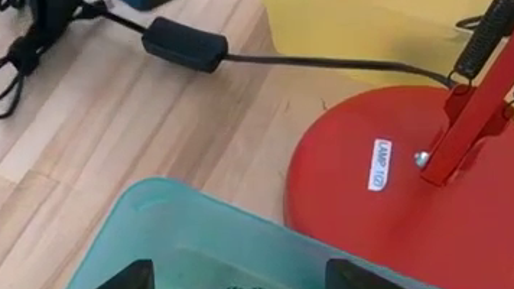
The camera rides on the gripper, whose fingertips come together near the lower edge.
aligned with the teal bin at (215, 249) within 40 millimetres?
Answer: No.
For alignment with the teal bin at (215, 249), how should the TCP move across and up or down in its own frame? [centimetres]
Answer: 0.3 centimetres to the left, 6.3 centimetres down.
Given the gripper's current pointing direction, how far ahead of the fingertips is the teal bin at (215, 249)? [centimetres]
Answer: 14.9 centimetres.
